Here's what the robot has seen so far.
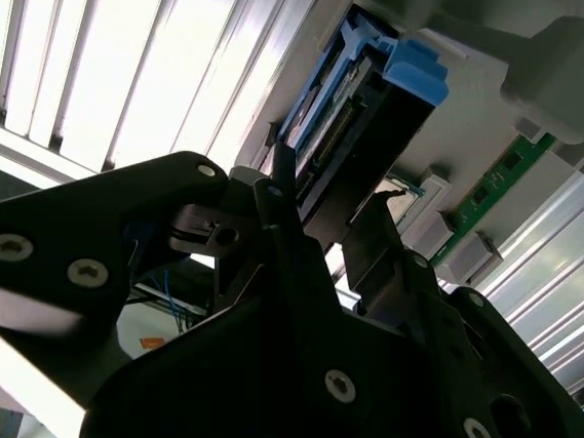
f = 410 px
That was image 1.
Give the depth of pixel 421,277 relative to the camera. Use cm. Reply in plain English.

Estimated at 11.5 centimeters.

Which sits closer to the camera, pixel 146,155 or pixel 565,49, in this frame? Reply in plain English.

Closer: pixel 565,49

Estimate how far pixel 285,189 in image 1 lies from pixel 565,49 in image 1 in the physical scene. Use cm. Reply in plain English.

Around 8.8 centimeters, point to point.

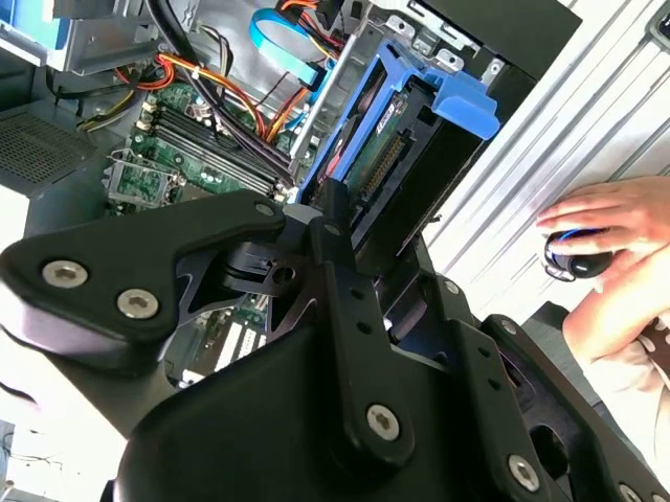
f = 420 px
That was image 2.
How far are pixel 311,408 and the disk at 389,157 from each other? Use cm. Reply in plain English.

It comes to 8.7 centimeters.

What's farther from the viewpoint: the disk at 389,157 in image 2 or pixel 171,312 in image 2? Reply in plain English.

The more distant is the disk at 389,157 in image 2.

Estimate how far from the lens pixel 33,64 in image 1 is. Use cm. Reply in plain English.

Roughly 26.3 centimeters from the viewpoint.

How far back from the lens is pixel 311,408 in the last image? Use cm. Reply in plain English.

Looks like 6.9 centimeters.

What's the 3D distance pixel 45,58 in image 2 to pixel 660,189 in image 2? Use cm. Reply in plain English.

Close to 52.0 centimeters.

